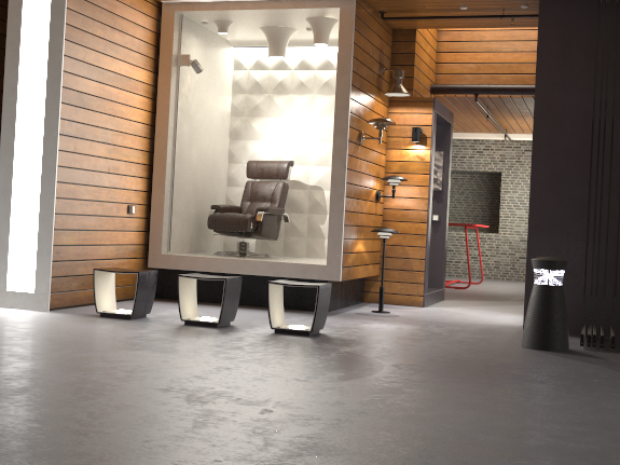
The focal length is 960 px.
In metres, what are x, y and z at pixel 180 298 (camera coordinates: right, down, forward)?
(-1.02, 0.52, 7.54)

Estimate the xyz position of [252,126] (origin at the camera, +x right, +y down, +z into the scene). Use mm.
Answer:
(-666, -1230, 11068)

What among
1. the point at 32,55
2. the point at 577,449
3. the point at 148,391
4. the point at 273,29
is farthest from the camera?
the point at 273,29

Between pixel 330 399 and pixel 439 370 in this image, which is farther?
pixel 439 370

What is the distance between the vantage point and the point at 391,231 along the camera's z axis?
951 centimetres

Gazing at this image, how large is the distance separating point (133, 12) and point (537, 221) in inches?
168

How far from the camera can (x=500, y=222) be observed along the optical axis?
59.2 feet

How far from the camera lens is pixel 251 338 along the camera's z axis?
6.92 metres

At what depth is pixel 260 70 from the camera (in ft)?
36.3

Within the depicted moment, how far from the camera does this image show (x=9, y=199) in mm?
8066

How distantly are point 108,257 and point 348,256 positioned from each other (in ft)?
7.55

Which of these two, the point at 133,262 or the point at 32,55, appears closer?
the point at 32,55

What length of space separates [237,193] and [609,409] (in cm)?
683

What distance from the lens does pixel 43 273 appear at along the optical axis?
7965 millimetres

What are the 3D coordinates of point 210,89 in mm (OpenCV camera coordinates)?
(-1103, -1593, 10542)

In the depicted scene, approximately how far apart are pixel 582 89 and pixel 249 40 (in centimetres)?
400

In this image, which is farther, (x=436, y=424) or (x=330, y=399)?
(x=330, y=399)

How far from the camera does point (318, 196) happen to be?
35.6 feet

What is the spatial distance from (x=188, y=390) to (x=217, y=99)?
6473 millimetres

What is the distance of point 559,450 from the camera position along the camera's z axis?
3856 mm

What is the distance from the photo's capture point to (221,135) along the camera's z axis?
1092cm

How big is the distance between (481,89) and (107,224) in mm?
5001

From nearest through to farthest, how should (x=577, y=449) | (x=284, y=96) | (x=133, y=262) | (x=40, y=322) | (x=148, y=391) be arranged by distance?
(x=577, y=449), (x=148, y=391), (x=40, y=322), (x=133, y=262), (x=284, y=96)
